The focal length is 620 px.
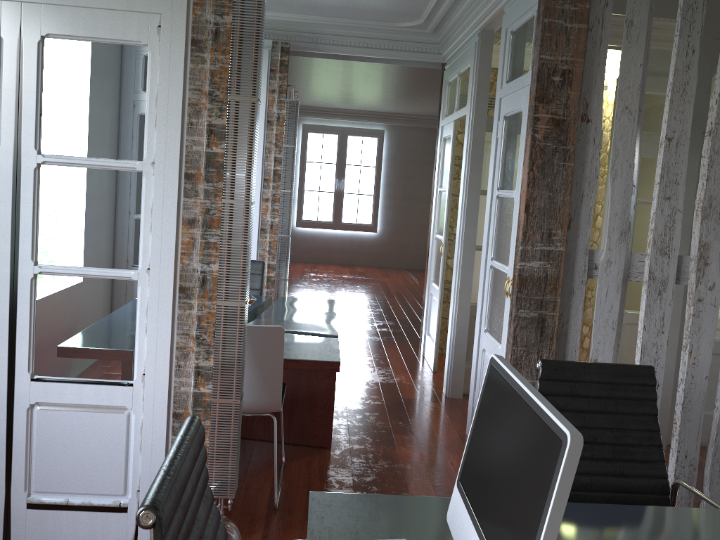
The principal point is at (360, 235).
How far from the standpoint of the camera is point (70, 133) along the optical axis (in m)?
2.41

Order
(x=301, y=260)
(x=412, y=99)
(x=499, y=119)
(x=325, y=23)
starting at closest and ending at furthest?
1. (x=499, y=119)
2. (x=325, y=23)
3. (x=412, y=99)
4. (x=301, y=260)

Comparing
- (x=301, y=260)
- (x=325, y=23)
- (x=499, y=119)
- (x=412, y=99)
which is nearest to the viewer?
(x=499, y=119)

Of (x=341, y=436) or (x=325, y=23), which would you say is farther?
(x=325, y=23)

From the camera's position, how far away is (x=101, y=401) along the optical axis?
8.18 feet

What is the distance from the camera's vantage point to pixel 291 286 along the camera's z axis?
932 centimetres

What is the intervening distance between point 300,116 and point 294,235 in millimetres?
2288

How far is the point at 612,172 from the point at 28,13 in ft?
7.63

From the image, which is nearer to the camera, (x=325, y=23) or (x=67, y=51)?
(x=67, y=51)

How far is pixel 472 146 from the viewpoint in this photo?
4.65 metres

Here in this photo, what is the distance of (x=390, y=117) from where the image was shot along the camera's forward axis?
12.0 meters

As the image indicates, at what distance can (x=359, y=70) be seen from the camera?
7.75m

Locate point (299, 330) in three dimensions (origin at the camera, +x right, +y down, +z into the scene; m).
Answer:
(-0.38, 0.59, 3.86)

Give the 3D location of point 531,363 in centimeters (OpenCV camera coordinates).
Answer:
(68, 51, 246)

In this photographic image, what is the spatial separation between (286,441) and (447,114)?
326cm

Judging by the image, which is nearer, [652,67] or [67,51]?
[67,51]

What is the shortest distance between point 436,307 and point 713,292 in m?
3.15

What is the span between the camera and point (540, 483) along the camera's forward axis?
105cm

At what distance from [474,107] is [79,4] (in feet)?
9.79

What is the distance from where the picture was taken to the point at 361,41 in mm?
5721

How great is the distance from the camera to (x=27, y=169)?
240 cm

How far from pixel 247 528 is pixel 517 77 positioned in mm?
2758

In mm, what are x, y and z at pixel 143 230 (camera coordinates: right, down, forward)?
(-852, -19, 2446)
